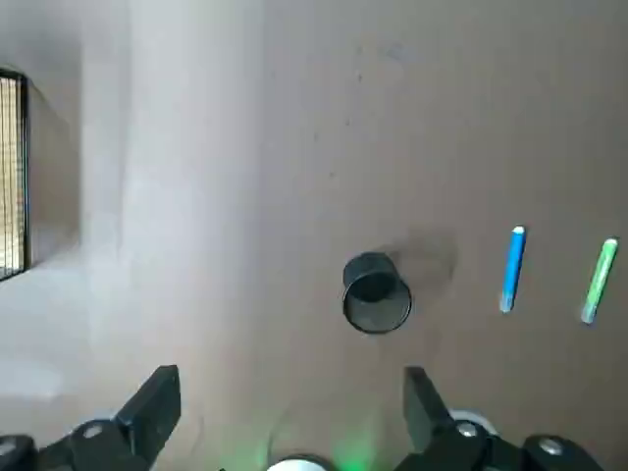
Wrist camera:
Less than 800mm between the lens and the point at [99, 47]? (yes/no) -> yes
What's the depth of the point at [196, 148] in this frame (mm)? Just the number. -> 546
How far is the point at [562, 30] from where the picture was taken (mm)? Just the number. -> 489
is the camera less than 400mm away from the point at [15, 206]
(yes/no) -> no
The point at [188, 300] is how far from the camera (mm)? Just the number. -> 608
Please report the distance between the lens and the point at [527, 62]. (in mm) Just the number. -> 500
The point at [310, 317] — depth (mm)? Just the number. -> 607
